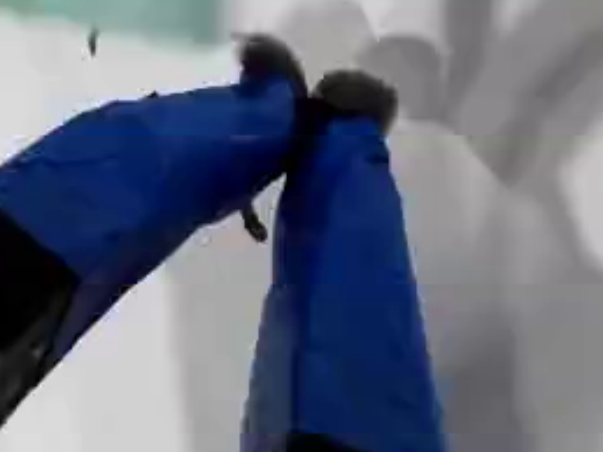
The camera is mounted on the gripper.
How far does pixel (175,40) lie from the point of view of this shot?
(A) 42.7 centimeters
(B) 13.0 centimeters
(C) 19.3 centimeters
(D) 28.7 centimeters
C
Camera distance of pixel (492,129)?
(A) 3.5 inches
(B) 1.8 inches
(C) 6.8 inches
C
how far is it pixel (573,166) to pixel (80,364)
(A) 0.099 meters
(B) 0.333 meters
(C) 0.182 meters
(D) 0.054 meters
A
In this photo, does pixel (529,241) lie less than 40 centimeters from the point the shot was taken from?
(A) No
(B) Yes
B
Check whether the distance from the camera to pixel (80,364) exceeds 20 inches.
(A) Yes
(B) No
B
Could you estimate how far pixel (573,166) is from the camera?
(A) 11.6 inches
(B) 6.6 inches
B
